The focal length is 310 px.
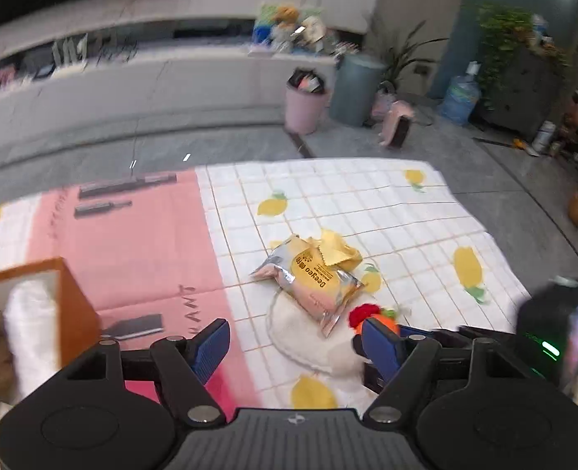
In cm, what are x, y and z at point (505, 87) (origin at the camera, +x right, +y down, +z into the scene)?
(185.4, -131.2, 197.5)

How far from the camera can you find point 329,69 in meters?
1.543

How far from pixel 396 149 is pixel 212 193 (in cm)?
135.7

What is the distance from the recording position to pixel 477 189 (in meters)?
1.495

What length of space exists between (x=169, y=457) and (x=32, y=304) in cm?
28.2

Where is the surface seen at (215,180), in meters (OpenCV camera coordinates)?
(-0.120, -0.090, 0.496)

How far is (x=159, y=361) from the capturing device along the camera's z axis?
8.1 cm

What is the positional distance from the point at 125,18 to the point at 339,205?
1584mm

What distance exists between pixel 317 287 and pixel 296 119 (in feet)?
3.976

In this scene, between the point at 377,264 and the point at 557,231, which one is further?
the point at 557,231

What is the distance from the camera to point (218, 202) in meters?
0.464

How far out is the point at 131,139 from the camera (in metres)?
1.246

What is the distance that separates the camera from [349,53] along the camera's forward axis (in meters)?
1.482

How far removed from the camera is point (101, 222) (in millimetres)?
394

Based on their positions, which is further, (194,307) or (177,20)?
(177,20)

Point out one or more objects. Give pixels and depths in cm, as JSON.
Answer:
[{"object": "yellow snack packet", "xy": [315, 276], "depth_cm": 35.8}, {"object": "orange box", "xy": [75, 305], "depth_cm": 23.4}]

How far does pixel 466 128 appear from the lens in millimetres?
2198

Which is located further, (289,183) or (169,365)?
(289,183)
